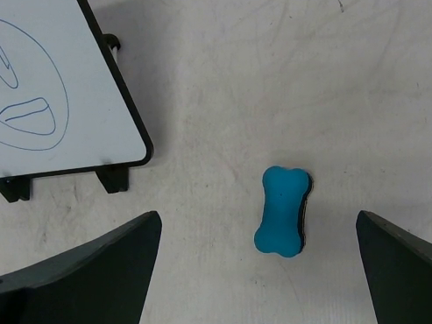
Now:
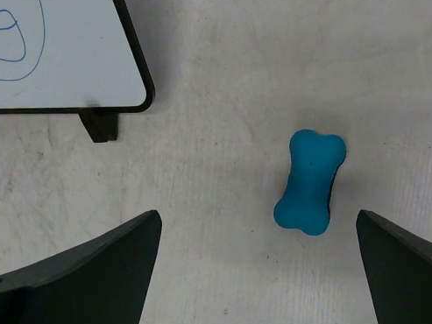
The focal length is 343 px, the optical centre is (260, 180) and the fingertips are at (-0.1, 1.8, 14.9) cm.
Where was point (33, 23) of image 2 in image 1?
[60, 104]
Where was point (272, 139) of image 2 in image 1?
[251, 178]
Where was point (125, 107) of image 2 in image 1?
[131, 162]
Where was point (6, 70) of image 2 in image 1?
[42, 142]
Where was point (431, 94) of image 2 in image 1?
[378, 126]
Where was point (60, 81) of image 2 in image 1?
[81, 146]
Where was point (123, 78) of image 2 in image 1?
[127, 139]
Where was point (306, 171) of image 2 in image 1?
[277, 201]
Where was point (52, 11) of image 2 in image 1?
[73, 95]
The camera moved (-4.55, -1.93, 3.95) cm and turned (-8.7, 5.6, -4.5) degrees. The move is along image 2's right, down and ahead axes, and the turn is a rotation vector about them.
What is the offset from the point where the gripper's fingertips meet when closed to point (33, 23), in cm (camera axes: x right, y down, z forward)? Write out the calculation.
In image 1: (60, 104)
Lens distortion: small
With the camera's turn undone = (60, 104) rotated by (8.7, -5.6, 4.5) degrees = (10, 21)
Parallax in x = 10 - 33 = -23 px
Pixels from centre = 10 - 260 = -250 px
Depth = (focal length * move right - pixels from centre * move ahead) / parallax = (343 * (-4.55) - (-250) * 3.95) / (-23) = (-1560.65 - (-987.5)) / (-23) = -573.15 / (-23) = 24.9 cm
Right of the camera ≈ -16.7 cm
Down from the camera ≈ -11.6 cm
Offset = (right, down, depth) - fingertips = (-16.7, -11.6, 24.9) - (-0.1, 1.8, 14.9) = (-16.6, -13.4, 10.0) cm
Between the fingers? no
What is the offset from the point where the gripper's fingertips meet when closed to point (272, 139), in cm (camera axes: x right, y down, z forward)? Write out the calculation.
In image 1: (251, 178)
Lens distortion: small
With the camera's turn undone = (251, 178) rotated by (8.7, -5.6, 4.5) degrees = (219, 123)
Parallax in x = 219 - 272 = -53 px
Pixels from centre = 219 - 260 = -41 px
Depth = (focal length * move right - pixels from centre * move ahead) / parallax = (343 * (-4.55) - (-41) * 3.95) / (-53) = (-1560.65 - (-161.95)) / (-53) = -1398.7 / (-53) = 26.4 cm
Right of the camera = (x - centre x) * depth / focal length = (272 - 260) * 26.4 / 343 = 0.9 cm
Down from the camera = (y - centre y) * depth / focal length = (139 - 180) * 26.4 / 343 = -3.2 cm
Offset = (right, down, depth) - fingertips = (0.9, -3.2, 26.4) - (-0.1, 1.8, 14.9) = (1.0, -5.0, 11.5) cm
Between the fingers? no
